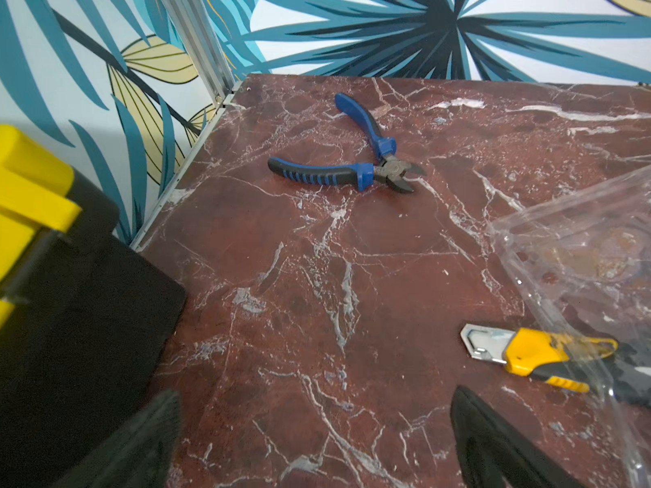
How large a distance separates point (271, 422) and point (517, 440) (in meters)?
0.159

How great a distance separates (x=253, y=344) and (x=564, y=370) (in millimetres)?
201

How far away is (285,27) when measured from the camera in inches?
13.50

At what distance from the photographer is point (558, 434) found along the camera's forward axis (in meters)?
0.166

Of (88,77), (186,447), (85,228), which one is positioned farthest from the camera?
(88,77)

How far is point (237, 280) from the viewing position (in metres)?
0.240

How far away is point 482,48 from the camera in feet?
0.996

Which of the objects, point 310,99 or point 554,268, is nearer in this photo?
point 554,268

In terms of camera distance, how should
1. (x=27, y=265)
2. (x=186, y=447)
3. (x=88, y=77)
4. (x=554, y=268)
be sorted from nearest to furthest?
(x=27, y=265) < (x=186, y=447) < (x=554, y=268) < (x=88, y=77)

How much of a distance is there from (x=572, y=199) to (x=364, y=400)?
0.225m

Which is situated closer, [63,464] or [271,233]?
[63,464]

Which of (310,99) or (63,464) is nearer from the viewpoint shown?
(63,464)

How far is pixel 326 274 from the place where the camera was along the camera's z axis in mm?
232

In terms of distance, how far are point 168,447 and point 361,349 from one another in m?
0.139

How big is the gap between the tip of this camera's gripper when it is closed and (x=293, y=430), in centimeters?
11.2

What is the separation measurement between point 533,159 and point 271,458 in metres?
0.313

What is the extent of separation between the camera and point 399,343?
200 millimetres

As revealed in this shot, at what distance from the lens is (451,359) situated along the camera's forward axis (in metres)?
0.191

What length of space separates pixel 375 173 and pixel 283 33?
0.780ft

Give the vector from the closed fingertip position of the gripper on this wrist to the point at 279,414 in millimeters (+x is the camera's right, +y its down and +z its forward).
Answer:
(-28, 60, 93)

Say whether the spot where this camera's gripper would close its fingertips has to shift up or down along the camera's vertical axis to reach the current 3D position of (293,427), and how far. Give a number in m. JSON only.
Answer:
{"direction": "down", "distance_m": 0.065}

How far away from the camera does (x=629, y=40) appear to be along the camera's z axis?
270mm

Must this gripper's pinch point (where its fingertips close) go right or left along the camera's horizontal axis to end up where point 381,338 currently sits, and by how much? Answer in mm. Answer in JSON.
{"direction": "right", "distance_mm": 45}

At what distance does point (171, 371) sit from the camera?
0.690 feet

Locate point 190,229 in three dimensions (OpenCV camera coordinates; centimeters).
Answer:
(-13.9, -1.4, 27.5)

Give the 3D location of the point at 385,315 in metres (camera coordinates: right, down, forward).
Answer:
(0.045, 0.051, 0.210)

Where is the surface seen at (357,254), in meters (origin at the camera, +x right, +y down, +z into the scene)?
(0.026, 0.008, 0.237)
